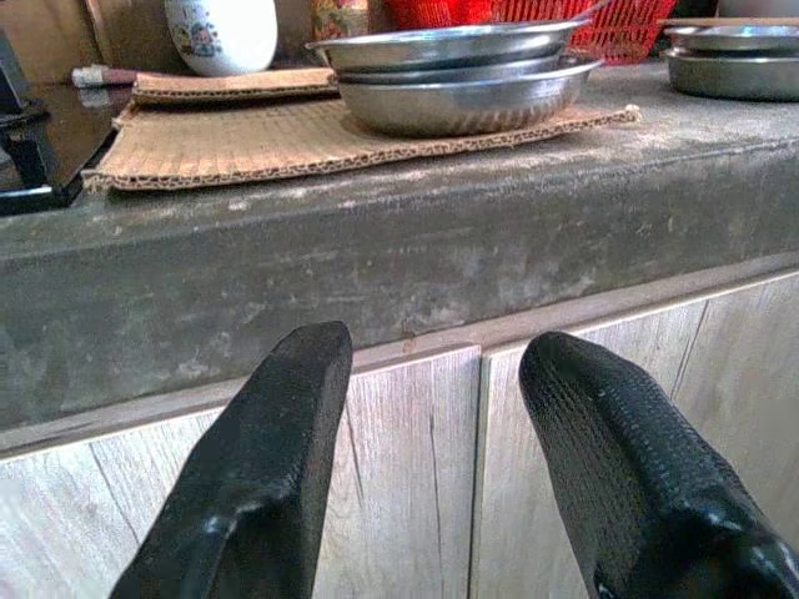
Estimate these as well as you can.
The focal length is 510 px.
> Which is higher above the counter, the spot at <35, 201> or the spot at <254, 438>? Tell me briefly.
The spot at <254, 438> is higher.
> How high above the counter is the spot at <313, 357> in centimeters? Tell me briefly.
It's 2.9cm up.
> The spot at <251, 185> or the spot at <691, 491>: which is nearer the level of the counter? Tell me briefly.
The spot at <251, 185> is lower.
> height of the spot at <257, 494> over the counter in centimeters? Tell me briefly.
It's 3.3cm up.
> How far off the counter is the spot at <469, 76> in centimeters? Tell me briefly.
It's 3.9cm up.
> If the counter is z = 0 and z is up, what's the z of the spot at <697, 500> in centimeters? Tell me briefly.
It's 3.3cm up.
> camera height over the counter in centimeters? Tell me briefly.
It's 8.0cm up.
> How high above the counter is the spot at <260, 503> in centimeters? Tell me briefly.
Its height is 3.2cm.
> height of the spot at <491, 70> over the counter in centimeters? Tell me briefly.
It's 4.2cm up.
